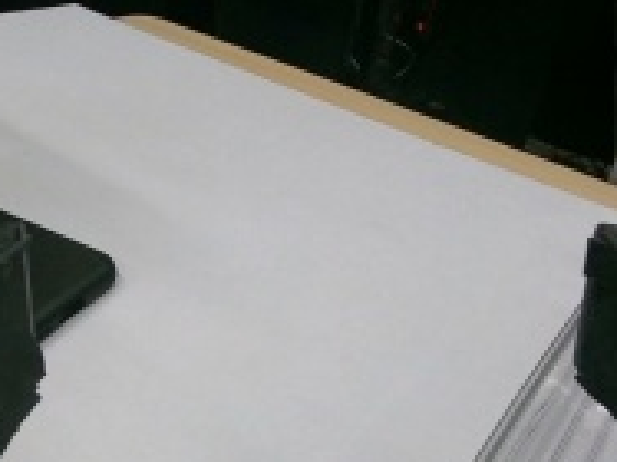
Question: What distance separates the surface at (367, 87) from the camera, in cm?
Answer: Roughly 209.2 centimetres

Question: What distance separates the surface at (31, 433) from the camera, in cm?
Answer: Roughly 23.6 centimetres

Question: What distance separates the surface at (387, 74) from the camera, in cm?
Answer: Roughly 215.2 centimetres

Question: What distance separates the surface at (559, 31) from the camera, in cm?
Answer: Roughly 170.1 centimetres

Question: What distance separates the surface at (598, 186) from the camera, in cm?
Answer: Roughly 53.7 centimetres

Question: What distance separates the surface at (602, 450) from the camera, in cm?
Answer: Roughly 27.4 centimetres

